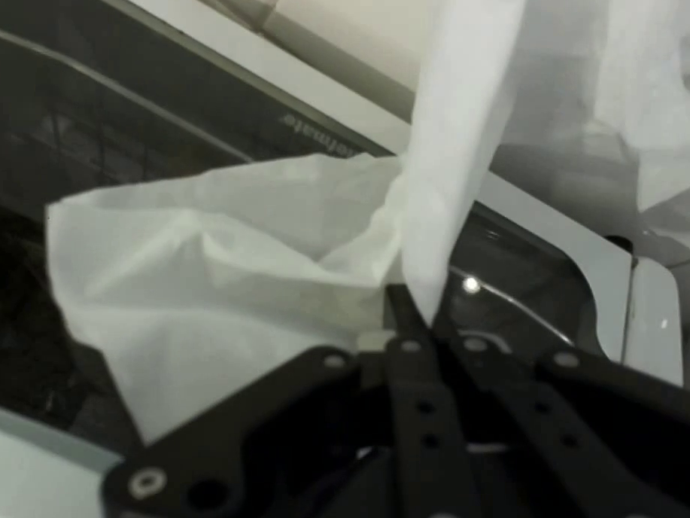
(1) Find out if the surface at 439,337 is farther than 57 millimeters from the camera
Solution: yes
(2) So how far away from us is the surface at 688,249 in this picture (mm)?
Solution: Its depth is about 264 millimeters.
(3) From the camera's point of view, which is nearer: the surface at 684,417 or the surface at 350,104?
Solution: The nearer one is the surface at 684,417.
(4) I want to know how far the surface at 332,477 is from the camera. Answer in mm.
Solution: It's roughly 118 millimeters from the lens.
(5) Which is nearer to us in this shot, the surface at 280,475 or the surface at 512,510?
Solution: The surface at 512,510.
